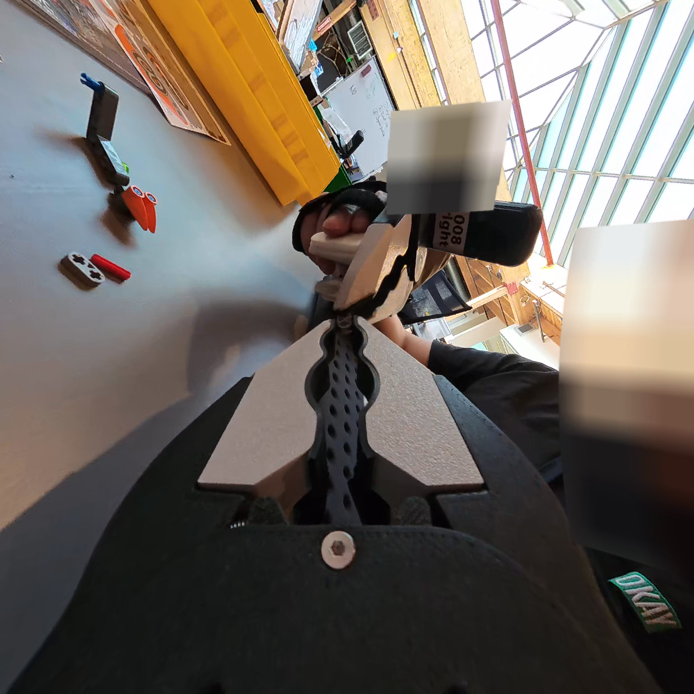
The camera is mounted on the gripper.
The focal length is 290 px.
how far away is pixel (348, 413) from the camera in this shot
Roughly is fine. Reply in plain English.

27 cm or so.

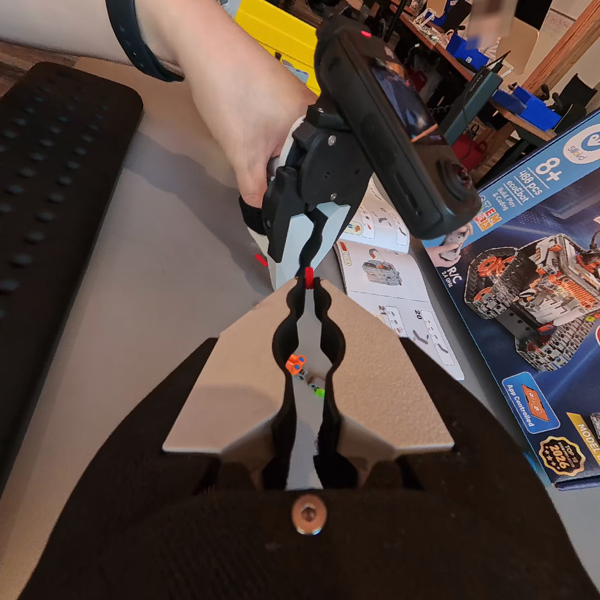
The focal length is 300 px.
how far away is pixel (593, 488) from the camera in this shot
Roughly is fine. Reply in plain English.

29 cm or so.

